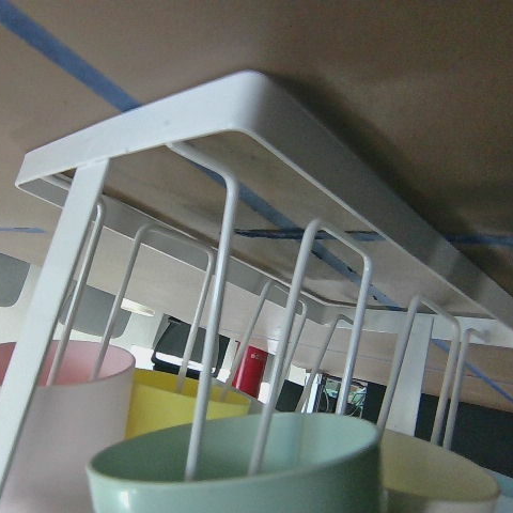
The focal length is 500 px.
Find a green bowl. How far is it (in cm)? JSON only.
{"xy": [321, 481], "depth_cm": 10.0}
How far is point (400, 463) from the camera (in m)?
0.200
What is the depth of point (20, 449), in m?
0.174
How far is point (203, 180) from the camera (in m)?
0.184
